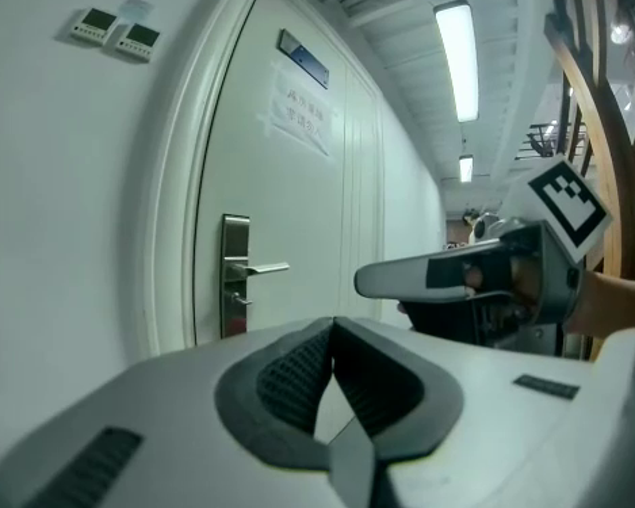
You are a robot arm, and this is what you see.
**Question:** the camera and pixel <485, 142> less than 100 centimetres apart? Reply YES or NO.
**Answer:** NO

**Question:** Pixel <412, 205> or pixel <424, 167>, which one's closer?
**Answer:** pixel <412, 205>

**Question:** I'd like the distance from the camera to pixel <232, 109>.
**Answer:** 41 centimetres

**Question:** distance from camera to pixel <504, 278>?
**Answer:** 10 centimetres

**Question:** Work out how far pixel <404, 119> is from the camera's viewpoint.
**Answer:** 155 centimetres

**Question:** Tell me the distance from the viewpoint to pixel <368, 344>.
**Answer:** 9 centimetres

